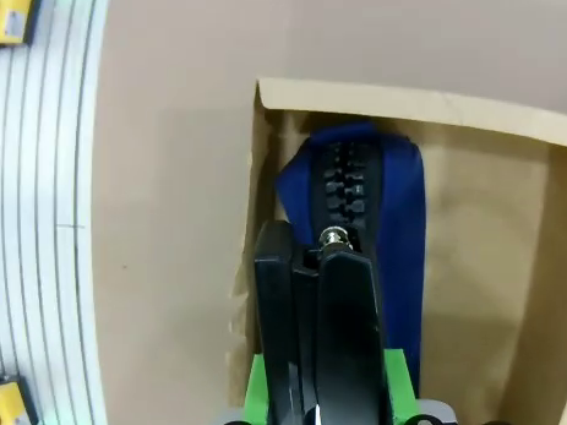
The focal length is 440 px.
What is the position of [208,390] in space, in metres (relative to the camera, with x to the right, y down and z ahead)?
(-0.058, 0.130, 0.309)

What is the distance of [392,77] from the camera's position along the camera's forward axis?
27.0cm

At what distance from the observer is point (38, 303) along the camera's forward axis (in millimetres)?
482

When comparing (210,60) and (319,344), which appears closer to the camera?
(319,344)

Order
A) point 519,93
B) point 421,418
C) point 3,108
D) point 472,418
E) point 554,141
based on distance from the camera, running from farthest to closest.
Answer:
point 3,108
point 472,418
point 519,93
point 554,141
point 421,418

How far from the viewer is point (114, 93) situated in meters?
0.30

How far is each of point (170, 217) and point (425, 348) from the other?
0.20m

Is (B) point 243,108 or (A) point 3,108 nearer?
(B) point 243,108

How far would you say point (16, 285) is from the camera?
48.6 centimetres

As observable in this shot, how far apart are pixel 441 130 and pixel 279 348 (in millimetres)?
206

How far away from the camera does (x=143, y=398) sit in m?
0.32

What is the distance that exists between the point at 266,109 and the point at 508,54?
171 millimetres

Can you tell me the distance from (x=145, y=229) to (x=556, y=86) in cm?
30.1

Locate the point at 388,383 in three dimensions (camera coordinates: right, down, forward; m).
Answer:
(0.030, 0.050, 0.121)

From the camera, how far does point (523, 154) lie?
26.1 centimetres

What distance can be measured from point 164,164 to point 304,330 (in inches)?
8.38

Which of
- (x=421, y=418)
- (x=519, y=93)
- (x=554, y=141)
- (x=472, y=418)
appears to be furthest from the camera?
(x=472, y=418)

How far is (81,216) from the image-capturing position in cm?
46.2

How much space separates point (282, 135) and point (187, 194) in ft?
0.25

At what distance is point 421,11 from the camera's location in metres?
0.26

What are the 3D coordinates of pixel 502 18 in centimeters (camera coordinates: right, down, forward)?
(14.2, -13.4, 25.4)

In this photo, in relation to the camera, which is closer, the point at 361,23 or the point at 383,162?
the point at 383,162

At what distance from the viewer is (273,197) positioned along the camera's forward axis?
25.8cm
